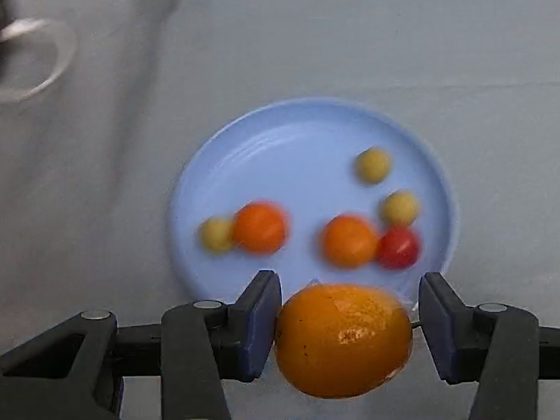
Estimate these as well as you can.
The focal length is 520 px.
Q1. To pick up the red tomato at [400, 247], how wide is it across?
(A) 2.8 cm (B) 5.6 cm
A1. A

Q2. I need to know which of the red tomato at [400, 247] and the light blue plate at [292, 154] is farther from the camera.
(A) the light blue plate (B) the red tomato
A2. A

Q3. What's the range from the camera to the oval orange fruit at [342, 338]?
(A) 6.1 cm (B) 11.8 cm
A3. B

